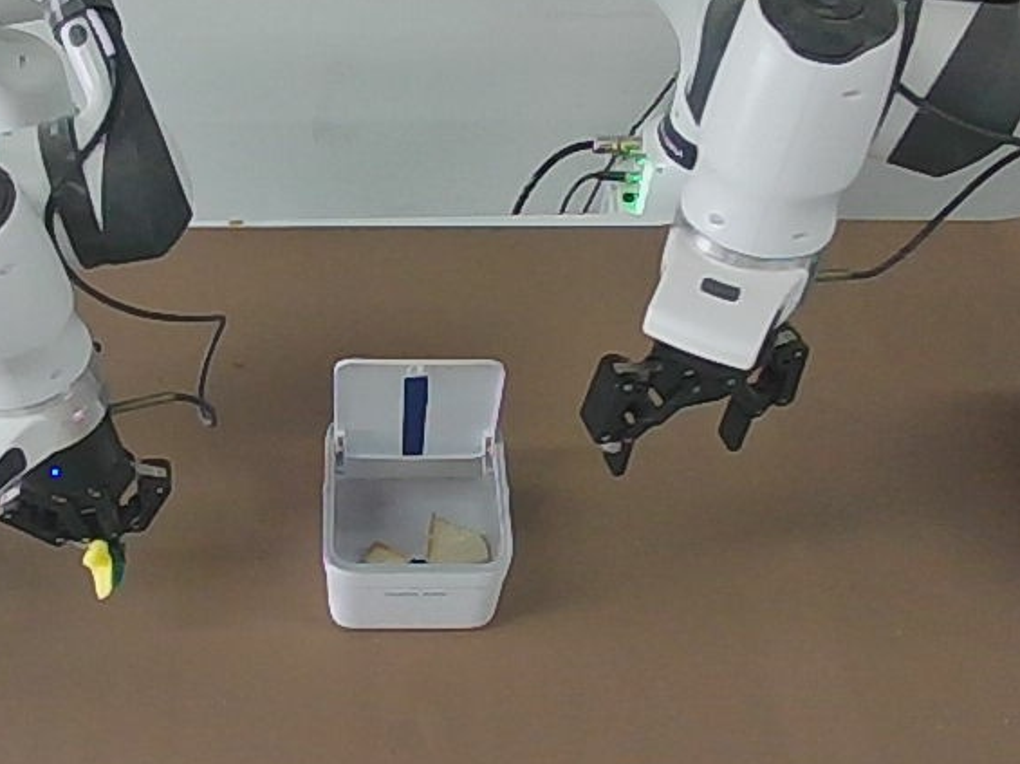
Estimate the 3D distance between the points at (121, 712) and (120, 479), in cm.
22.8
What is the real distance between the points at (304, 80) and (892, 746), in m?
1.375
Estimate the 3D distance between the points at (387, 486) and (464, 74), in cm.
105.6
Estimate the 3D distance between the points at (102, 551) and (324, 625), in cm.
21.0
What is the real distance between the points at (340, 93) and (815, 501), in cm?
114.1
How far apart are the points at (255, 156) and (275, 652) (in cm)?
122.5
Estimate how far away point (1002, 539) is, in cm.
102.0
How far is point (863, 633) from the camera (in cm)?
96.0
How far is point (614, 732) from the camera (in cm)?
90.6
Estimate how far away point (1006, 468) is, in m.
1.067
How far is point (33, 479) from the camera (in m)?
0.746
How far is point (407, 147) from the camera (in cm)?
195.6
